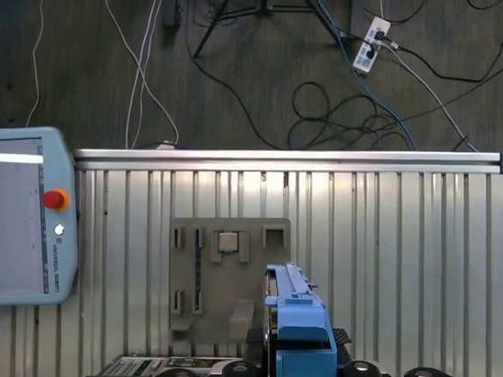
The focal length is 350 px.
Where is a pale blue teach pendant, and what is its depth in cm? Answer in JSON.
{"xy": [32, 217], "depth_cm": 57.1}
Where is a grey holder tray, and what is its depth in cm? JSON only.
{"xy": [230, 277], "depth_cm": 59.4}
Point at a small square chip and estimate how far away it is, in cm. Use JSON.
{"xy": [226, 243], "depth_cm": 58.6}
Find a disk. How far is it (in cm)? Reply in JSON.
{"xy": [297, 315], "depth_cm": 12.9}
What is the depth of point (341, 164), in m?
0.61
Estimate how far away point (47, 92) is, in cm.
146.4
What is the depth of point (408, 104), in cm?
145.7
